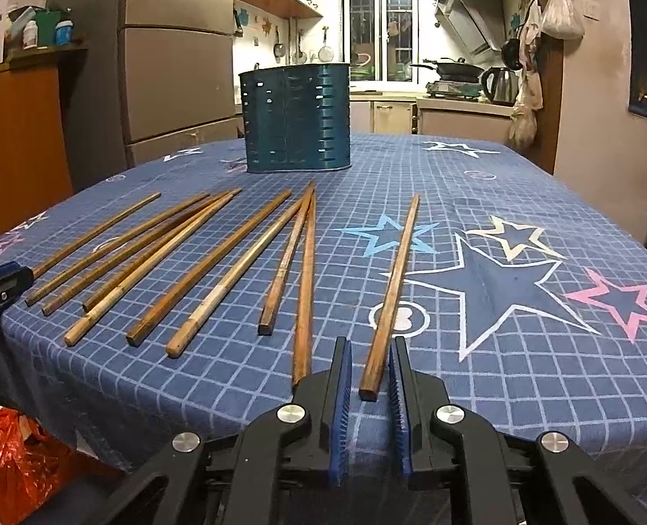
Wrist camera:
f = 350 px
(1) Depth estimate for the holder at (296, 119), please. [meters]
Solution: 0.409 metres.
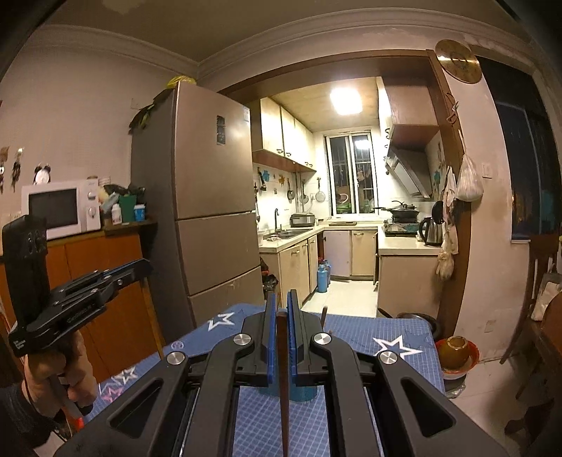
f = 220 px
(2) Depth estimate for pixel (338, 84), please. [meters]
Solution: 1.699 metres.
